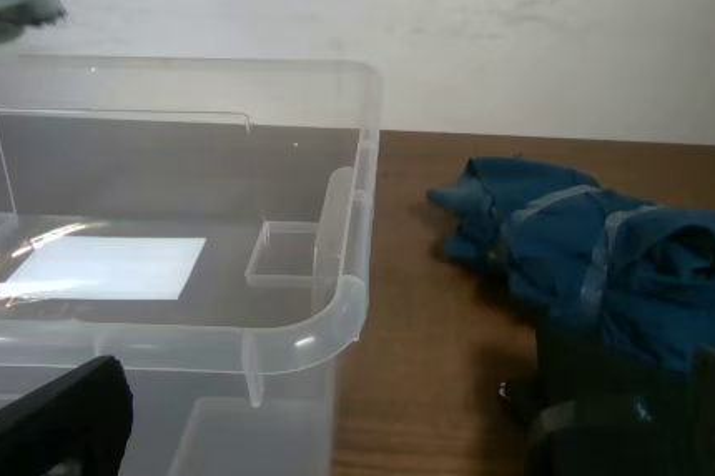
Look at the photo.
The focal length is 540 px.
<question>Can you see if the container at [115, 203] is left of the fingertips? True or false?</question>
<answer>true</answer>
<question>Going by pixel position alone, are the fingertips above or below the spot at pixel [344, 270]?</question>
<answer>below</answer>
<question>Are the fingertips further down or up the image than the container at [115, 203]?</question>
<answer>down</answer>
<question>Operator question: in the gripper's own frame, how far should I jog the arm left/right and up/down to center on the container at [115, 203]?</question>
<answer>222 mm to the left, 122 mm down</answer>
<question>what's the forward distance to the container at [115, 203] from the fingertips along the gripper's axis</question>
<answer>317 mm</answer>
